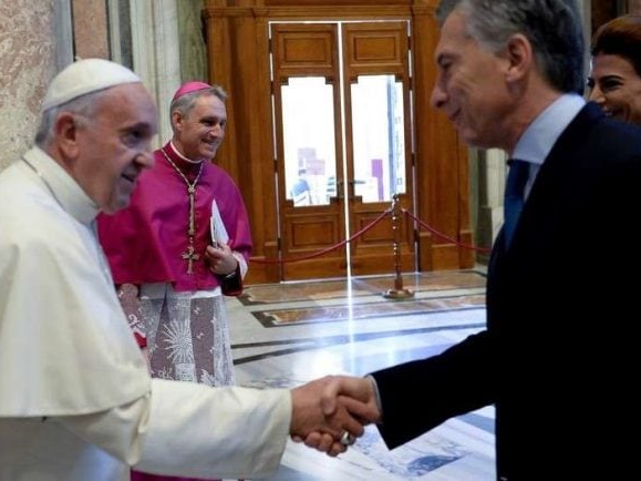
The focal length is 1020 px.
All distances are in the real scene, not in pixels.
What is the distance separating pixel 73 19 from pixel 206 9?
149cm

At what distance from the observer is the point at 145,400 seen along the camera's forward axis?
209 centimetres

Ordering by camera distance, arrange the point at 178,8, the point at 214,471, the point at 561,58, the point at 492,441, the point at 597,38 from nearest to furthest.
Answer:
the point at 561,58 → the point at 214,471 → the point at 597,38 → the point at 492,441 → the point at 178,8

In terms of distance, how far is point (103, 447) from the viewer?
2046mm

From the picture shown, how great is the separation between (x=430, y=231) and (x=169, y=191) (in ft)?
25.4

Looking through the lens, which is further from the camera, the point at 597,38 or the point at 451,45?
the point at 597,38

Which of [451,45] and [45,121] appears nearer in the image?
[451,45]

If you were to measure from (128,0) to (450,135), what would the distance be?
13.0ft

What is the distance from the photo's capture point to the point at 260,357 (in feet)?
24.5

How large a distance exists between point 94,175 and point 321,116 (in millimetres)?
9888

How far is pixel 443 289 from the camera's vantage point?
10641 millimetres

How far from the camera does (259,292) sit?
36.2ft

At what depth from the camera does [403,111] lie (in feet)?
39.8

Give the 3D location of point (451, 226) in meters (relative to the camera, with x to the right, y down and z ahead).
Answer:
(1.56, -0.17, 12.23)

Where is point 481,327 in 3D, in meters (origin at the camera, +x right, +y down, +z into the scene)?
(1.30, 0.71, 8.30)

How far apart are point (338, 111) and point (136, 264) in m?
8.13

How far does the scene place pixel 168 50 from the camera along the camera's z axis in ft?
36.8

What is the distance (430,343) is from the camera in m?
7.77

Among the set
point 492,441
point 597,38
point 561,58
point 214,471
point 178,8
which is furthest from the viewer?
point 178,8

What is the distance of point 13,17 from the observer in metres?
7.00

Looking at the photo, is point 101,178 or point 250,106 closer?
point 101,178

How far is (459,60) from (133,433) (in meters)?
0.97

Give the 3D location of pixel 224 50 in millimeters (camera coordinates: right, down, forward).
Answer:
(-1063, -2097, 11344)
